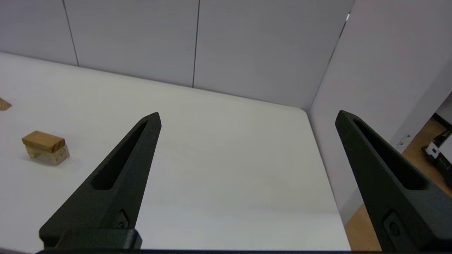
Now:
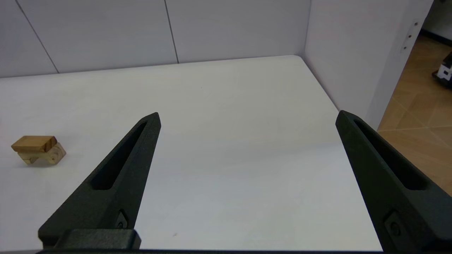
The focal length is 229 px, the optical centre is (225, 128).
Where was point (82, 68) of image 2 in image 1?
[102, 68]
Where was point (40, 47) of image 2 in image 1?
[69, 40]
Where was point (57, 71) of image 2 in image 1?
[78, 64]
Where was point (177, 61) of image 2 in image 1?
[192, 85]
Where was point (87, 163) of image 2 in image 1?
[87, 172]
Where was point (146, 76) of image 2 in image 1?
[160, 93]
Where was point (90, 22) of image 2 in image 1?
[123, 32]
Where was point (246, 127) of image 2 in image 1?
[240, 173]
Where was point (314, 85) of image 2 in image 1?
[311, 146]
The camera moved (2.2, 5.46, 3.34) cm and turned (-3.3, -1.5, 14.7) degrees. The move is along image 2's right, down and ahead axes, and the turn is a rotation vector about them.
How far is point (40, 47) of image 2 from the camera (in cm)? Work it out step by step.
In image 1: (69, 40)
Lens distortion: small
With the camera's turn undone = (69, 40) rotated by (3.3, 1.5, -14.7) degrees = (56, 69)
Shift in y = 69 − 47 = 22 px
Pixels from centre = 69 − 128 = -59 px
Depth = (focal length × move down − pixels from centre × move ahead) / shift = (229 × 5.46 − (-59) × 3.34) / 22 = (1250.34 − (-197.06)) / 22 = 1447.4 / 22 = 65.8 cm
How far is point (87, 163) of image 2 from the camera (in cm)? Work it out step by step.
In image 1: (87, 172)
Lens distortion: small
With the camera's turn undone = (87, 172) rotated by (3.3, 1.5, -14.7) degrees = (110, 190)
Shift in y = 190 − 163 = 27 px
Pixels from centre = 190 − 128 = 62 px
Depth = (focal length × move down − pixels from centre × move ahead) / shift = (229 × 5.46 − 62 × 3.34) / 27 = (1250.34 − 207.08) / 27 = 1043.26 / 27 = 38.6 cm
